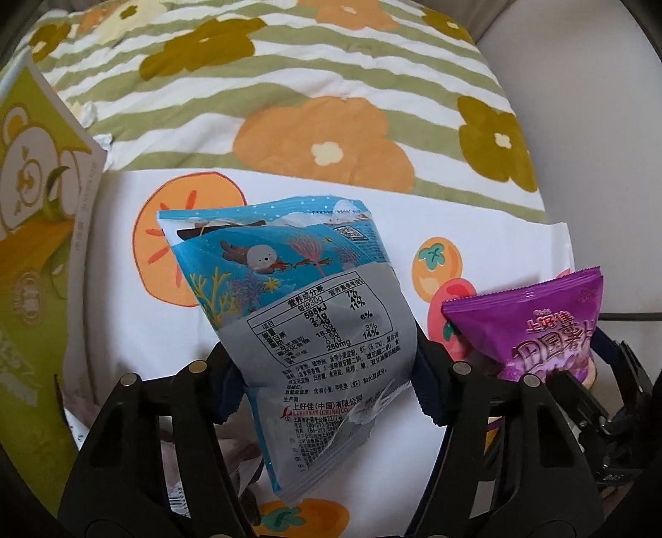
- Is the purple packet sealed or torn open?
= It looks sealed, with its visible crimped edge intact.
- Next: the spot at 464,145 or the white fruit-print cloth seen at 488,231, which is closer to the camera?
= white fruit-print cloth seen at 488,231
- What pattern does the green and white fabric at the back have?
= Wavy stripes with large orange and mustard flowers
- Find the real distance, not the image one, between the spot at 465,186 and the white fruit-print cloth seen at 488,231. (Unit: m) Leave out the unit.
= 0.291
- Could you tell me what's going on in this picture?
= A black gripper is around a blue and white snack packet above a white fruit-print surface, with a purple packet to the right, a green package to the left and a striped floral fabric behind.
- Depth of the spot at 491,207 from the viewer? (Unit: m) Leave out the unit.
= 0.439
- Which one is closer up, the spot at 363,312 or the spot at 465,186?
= spot at 363,312
